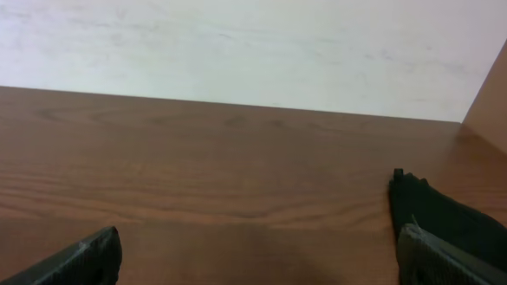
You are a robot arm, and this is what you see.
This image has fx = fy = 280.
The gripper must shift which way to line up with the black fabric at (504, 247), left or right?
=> right
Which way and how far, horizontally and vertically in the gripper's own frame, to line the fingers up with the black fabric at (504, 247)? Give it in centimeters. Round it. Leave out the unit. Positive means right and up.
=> [29, -18]
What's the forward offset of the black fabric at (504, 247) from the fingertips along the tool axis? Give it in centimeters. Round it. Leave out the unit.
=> 18
